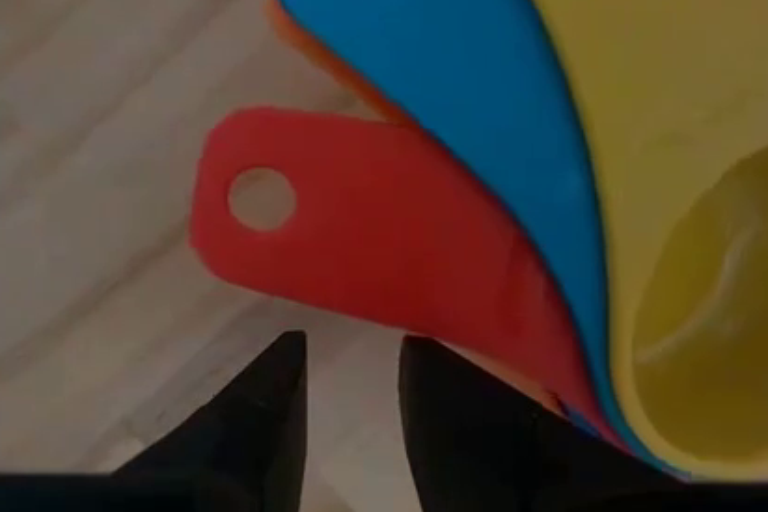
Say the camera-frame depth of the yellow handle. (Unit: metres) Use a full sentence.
The camera is separated from the yellow handle by 0.091 m.
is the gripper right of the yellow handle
Nope.
